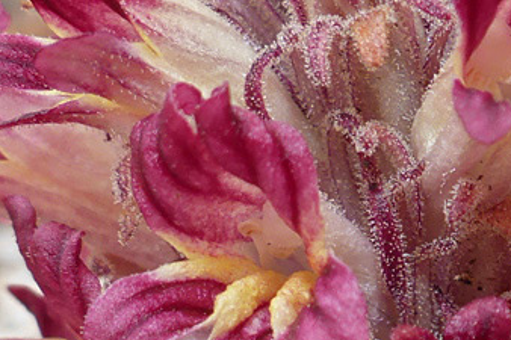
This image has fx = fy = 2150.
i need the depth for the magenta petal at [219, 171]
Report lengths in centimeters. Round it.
17cm.
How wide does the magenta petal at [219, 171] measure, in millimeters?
15mm.
